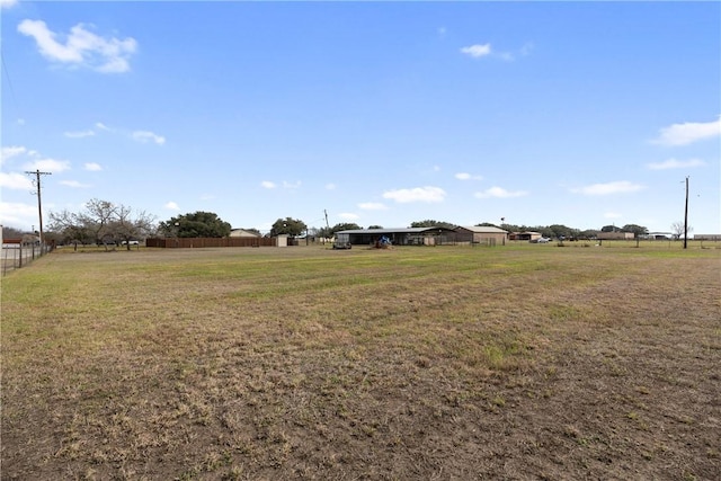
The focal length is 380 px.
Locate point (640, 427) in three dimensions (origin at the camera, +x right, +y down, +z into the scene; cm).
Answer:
(255, 171, 350)

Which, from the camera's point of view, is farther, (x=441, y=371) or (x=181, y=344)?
(x=181, y=344)

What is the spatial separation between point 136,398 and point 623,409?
16.8ft

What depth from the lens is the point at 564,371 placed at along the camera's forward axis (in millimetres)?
4988

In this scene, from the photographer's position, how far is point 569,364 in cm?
523

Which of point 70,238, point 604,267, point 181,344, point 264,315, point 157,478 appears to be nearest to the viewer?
point 157,478

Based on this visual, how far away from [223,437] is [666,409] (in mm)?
4323

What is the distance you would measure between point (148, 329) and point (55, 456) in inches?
169

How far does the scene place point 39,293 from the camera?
11453 millimetres

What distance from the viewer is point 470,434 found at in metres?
3.43

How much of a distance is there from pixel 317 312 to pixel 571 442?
19.6 ft

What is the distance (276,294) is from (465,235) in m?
68.2

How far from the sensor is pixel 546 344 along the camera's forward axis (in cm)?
616

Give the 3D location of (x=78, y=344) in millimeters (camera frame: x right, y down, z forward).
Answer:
(-4558, 1674, 6195)

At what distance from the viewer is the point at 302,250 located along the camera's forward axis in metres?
48.8

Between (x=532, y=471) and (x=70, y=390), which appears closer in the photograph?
(x=532, y=471)

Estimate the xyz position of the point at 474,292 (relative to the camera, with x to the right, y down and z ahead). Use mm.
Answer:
(3382, 1533, 11344)

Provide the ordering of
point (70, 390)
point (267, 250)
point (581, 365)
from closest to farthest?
point (70, 390) → point (581, 365) → point (267, 250)

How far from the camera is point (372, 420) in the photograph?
3678 mm

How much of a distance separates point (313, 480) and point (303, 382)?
184 cm

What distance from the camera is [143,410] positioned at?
3891mm

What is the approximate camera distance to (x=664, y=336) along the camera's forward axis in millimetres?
6598
